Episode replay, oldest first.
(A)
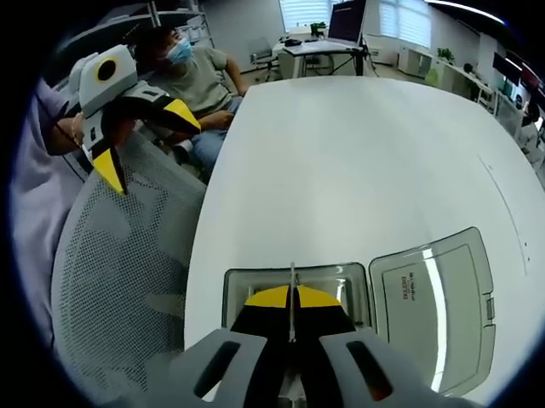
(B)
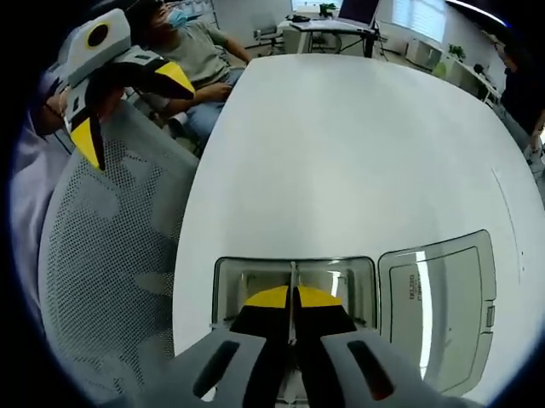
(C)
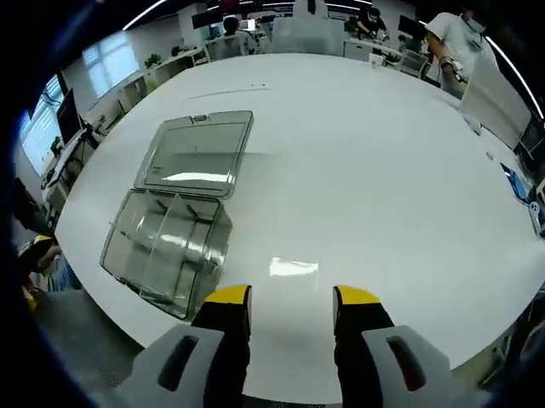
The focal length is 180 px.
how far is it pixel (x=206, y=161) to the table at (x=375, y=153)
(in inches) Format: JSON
{"answer_in": 9.7}
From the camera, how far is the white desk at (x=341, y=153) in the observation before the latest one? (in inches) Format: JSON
{"answer_in": 8.5}
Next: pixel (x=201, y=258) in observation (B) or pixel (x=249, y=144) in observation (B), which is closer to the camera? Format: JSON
{"answer": "pixel (x=201, y=258) in observation (B)"}
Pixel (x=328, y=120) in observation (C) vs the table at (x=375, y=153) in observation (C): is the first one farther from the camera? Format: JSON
{"answer": true}
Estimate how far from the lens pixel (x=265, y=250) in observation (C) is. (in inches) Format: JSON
{"answer_in": 7.2}
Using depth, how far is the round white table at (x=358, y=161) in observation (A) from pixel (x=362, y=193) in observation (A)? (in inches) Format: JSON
{"answer_in": 2.4}
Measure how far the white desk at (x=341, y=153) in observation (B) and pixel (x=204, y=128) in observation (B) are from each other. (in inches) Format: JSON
{"answer_in": 26.3}
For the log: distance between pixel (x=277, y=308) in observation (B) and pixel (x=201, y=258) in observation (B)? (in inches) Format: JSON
{"answer_in": 4.8}
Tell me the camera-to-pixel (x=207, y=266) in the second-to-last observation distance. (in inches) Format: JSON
{"answer_in": 6.6}
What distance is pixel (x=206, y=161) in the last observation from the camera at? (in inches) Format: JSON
{"answer_in": 7.4}
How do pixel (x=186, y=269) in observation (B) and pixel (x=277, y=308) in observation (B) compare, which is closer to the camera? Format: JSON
{"answer": "pixel (x=277, y=308) in observation (B)"}
